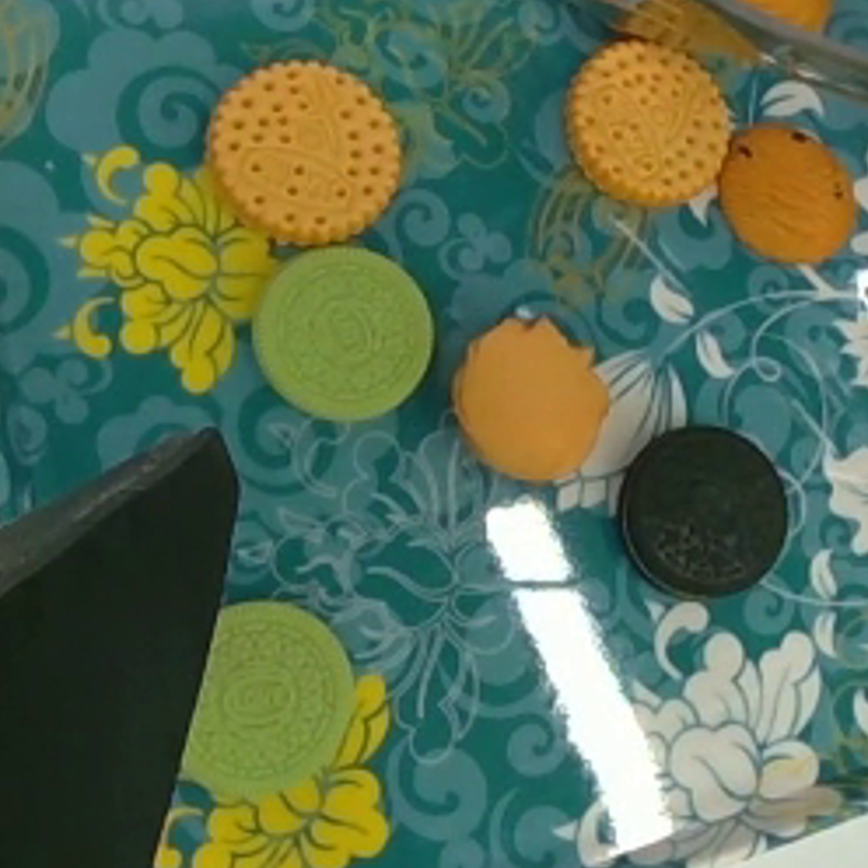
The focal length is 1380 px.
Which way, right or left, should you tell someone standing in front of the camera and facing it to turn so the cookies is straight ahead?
right
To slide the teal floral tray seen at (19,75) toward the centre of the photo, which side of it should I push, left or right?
left
